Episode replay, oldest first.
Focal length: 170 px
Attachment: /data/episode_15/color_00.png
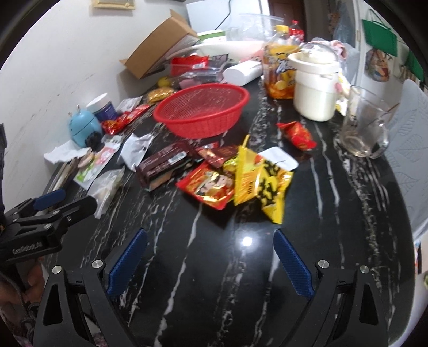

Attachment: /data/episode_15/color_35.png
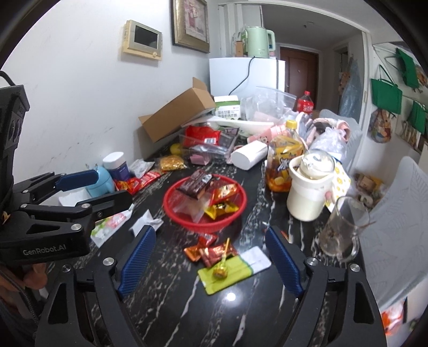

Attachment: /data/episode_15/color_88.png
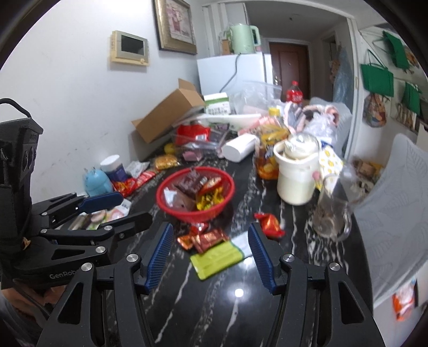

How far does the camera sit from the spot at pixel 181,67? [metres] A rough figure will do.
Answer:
0.90 meters
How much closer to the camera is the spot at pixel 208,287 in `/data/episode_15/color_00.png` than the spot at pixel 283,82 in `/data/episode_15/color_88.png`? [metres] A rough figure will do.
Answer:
2.84 meters
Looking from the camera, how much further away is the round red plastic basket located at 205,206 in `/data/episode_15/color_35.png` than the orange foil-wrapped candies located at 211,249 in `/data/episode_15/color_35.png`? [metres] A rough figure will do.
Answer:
0.08 meters
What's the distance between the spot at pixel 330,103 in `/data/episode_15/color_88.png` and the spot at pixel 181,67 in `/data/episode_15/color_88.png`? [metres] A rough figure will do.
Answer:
0.92 meters
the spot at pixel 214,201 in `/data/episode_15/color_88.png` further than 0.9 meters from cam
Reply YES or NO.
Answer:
NO
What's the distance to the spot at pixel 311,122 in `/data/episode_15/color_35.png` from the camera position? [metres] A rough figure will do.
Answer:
0.63 meters
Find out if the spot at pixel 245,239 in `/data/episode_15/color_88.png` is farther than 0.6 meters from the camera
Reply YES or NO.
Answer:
NO
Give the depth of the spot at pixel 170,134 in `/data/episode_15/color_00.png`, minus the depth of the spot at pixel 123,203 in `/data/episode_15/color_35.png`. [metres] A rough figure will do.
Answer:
0.19 meters
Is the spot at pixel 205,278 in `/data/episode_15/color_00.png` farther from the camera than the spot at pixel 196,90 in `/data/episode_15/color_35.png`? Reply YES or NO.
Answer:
NO
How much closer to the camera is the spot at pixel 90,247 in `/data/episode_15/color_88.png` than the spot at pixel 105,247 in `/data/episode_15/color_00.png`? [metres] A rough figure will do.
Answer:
0.10 meters
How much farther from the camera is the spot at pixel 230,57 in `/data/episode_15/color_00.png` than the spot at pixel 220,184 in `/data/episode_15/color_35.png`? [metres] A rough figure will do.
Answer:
0.12 meters
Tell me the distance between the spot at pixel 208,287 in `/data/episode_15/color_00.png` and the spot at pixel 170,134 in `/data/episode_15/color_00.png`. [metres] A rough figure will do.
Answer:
0.28 meters
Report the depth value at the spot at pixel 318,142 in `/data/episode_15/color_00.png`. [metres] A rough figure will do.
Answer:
0.24 meters
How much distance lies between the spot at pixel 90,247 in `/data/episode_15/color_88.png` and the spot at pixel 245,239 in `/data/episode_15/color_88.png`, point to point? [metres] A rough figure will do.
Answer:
0.27 meters
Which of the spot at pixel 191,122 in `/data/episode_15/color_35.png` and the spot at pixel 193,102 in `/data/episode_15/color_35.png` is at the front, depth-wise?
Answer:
the spot at pixel 193,102 in `/data/episode_15/color_35.png`
